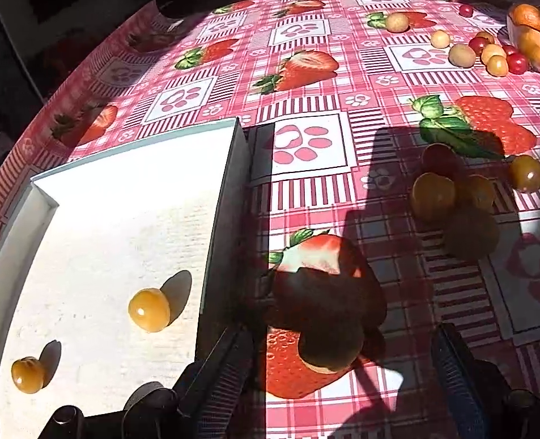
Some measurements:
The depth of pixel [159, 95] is 36.5 centimetres.
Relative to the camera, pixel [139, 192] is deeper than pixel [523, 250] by 10.7 centimetres.
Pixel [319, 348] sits 12.4 centimetres from the camera.
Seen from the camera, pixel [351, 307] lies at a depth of 14.9 centimetres.
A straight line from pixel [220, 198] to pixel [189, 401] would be 10.4 centimetres long.
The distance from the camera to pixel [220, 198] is 16.6 centimetres.
